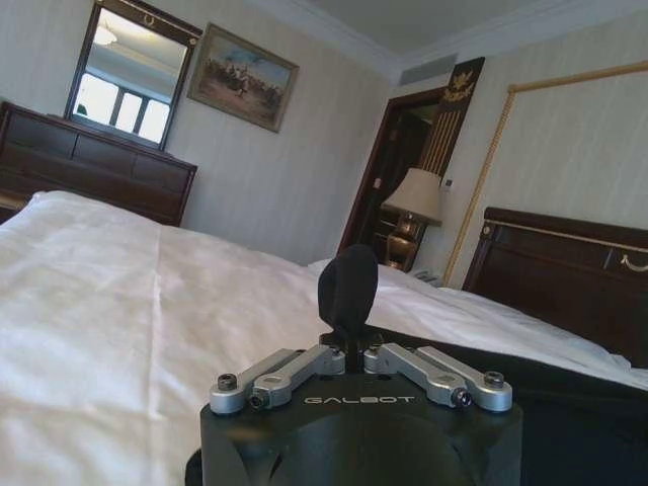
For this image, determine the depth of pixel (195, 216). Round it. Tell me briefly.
Approximately 3.4 m.
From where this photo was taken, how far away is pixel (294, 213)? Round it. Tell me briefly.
Around 3.8 m.
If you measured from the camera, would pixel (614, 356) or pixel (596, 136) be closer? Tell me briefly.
Closer: pixel (614, 356)
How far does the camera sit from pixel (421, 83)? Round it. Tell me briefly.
Somewhere near 3.5 m.
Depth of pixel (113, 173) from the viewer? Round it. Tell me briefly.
Roughly 2.7 m.
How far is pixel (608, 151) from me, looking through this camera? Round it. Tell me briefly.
Estimated at 1.9 m.
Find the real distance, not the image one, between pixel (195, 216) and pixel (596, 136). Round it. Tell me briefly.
Somewhere around 2.9 m.
